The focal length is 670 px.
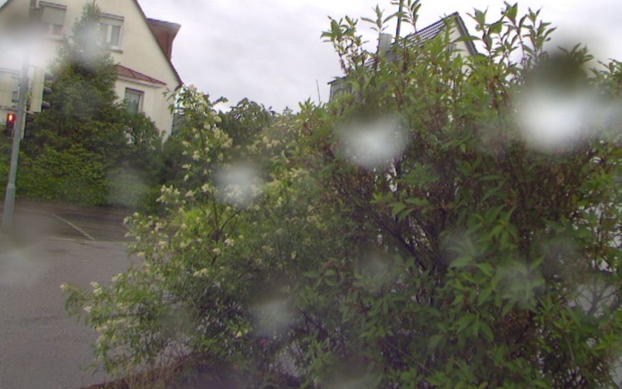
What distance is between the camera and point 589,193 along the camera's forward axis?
2057 millimetres

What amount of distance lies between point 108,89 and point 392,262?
24.9 meters

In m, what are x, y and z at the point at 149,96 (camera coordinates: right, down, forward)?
(-6.79, -3.95, 27.89)

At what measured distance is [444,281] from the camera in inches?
96.8

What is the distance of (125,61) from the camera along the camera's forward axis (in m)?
27.7

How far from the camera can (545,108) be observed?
2.07m

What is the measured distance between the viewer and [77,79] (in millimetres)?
24310

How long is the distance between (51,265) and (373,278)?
6963 millimetres

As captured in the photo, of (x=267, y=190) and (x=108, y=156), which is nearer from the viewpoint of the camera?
(x=267, y=190)

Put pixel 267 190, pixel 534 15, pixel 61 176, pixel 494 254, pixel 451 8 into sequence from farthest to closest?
pixel 61 176 > pixel 267 190 > pixel 451 8 > pixel 534 15 > pixel 494 254

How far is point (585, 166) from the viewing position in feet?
6.62

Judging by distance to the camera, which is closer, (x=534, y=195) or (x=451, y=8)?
(x=534, y=195)

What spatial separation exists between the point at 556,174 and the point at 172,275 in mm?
7409

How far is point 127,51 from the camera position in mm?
27687

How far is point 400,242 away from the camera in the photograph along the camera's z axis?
2484 mm

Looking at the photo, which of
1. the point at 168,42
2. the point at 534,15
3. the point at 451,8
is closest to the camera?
the point at 534,15

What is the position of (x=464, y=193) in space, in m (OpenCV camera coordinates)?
(0.51, 0.00, 2.23)

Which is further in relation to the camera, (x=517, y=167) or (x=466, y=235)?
(x=466, y=235)

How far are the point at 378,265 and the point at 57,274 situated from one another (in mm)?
6249

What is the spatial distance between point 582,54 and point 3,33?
27916mm

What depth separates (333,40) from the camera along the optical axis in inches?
104

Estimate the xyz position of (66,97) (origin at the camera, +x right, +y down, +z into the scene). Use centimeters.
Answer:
(-891, -339, 2422)

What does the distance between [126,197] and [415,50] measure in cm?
2337
